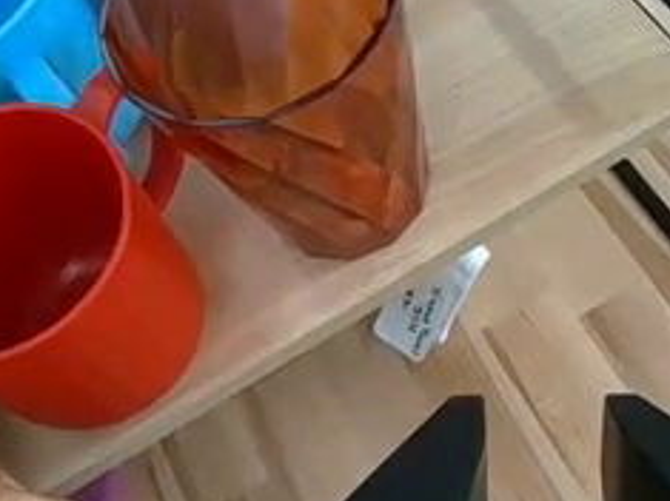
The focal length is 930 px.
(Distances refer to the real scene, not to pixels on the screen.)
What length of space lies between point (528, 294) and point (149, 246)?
0.251 metres

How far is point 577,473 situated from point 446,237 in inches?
6.48

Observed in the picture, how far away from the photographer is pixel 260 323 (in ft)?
1.165

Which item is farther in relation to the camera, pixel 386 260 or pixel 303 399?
pixel 303 399

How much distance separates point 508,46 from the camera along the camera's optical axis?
0.381 m

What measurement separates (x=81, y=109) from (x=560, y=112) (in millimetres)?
177

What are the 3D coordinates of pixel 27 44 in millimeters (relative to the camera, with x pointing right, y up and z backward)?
(-102, 69, -330)

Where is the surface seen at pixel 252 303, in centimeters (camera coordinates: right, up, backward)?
(-3.0, -2.0, -36.0)

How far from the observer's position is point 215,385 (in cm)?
34.8

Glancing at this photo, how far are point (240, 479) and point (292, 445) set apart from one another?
0.103 ft

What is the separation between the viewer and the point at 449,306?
481mm

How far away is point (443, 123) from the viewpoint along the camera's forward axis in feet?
1.223

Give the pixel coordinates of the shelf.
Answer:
(506, 61)

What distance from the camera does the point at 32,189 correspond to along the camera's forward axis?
13.06 inches

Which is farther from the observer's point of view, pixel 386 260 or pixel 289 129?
pixel 386 260

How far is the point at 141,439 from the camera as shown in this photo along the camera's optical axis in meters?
0.351

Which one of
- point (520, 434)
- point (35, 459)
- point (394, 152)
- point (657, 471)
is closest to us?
point (657, 471)

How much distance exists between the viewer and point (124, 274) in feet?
0.917
